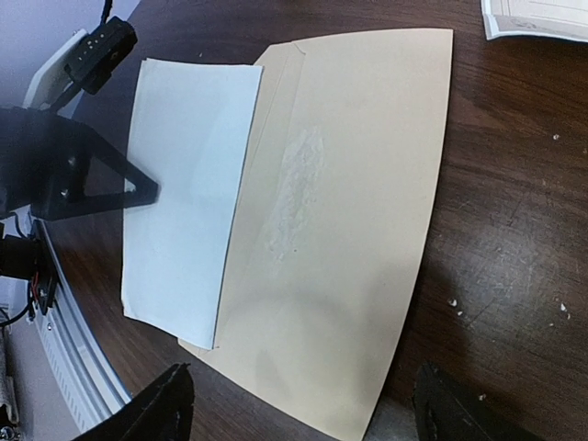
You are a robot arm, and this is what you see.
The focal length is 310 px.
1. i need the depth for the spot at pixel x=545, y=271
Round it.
~0.10 m
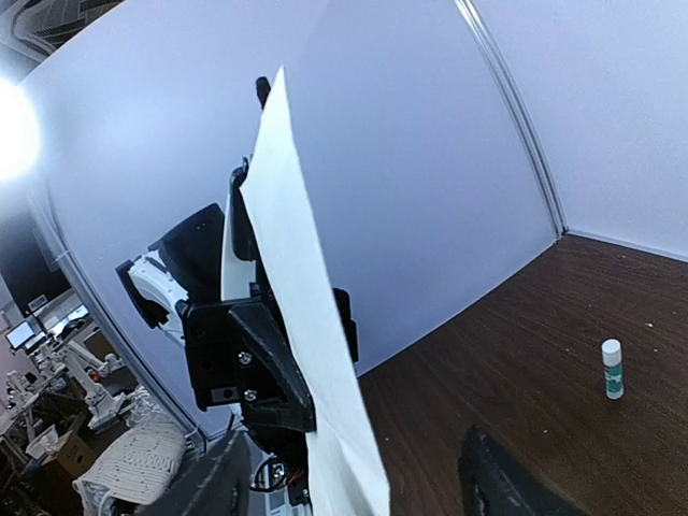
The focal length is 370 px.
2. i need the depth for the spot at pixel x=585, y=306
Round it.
~0.54 m
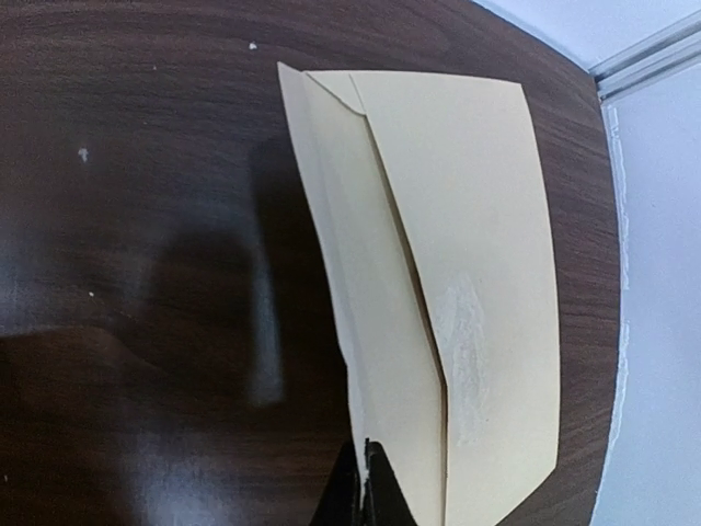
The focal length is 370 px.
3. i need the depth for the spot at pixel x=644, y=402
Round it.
~0.23 m
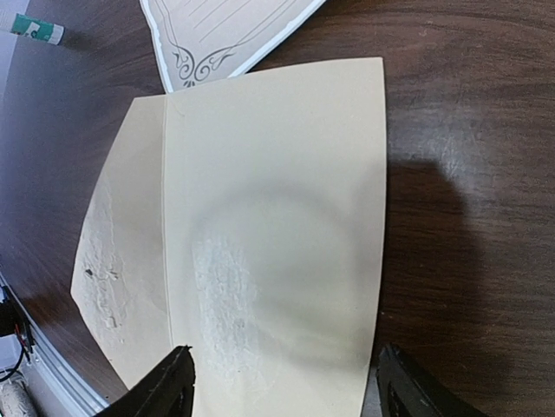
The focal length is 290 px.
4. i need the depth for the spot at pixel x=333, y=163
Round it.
~0.11 m
